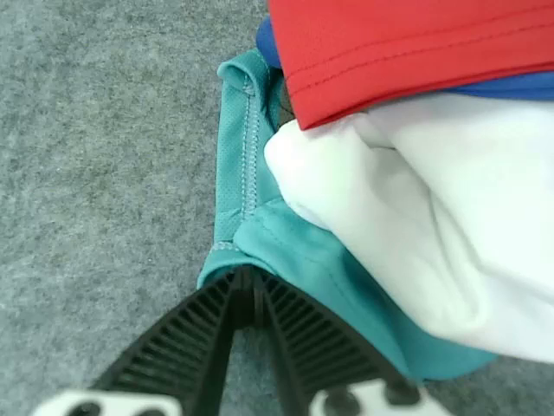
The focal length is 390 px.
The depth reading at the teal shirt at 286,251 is 5.2 inches.
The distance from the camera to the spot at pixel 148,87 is 6.9 inches.
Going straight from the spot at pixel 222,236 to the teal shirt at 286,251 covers 1.2 inches.
